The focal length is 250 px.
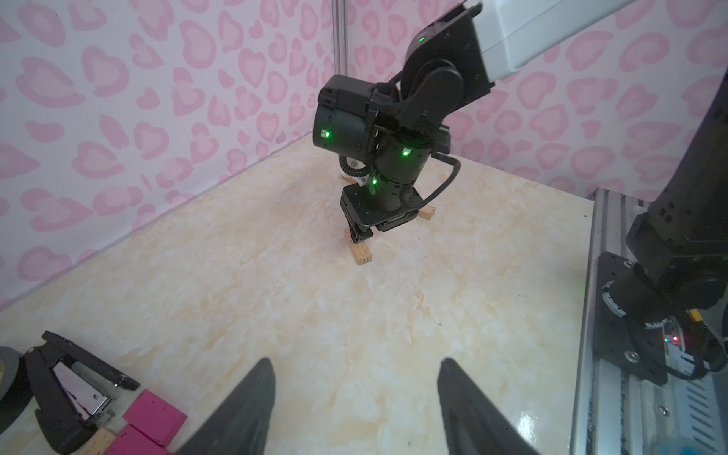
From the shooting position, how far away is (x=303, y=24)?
2.128 feet

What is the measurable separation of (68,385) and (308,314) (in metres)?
0.278

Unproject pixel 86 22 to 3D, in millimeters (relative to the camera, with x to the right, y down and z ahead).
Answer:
(-398, -281, 375)

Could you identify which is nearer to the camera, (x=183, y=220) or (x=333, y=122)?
(x=333, y=122)

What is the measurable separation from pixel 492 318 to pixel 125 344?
516mm

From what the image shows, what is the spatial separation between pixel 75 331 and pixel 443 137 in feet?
1.788

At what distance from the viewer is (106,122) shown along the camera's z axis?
1.406ft

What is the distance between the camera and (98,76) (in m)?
0.402

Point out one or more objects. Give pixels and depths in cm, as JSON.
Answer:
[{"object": "black stapler", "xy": [66, 394], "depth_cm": 28.7}]

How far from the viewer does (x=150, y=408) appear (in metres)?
0.285

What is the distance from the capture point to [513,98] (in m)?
0.592

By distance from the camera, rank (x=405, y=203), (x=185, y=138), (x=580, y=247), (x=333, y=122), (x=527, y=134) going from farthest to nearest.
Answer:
(x=527, y=134), (x=185, y=138), (x=580, y=247), (x=405, y=203), (x=333, y=122)

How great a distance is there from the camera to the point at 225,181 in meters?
0.627

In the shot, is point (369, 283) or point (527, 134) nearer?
point (369, 283)

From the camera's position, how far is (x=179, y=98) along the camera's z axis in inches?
19.68

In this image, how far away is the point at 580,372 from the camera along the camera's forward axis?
0.324 metres

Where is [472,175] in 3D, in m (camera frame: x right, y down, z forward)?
(0.282, -0.114, 0.616)

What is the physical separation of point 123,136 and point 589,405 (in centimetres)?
78.8
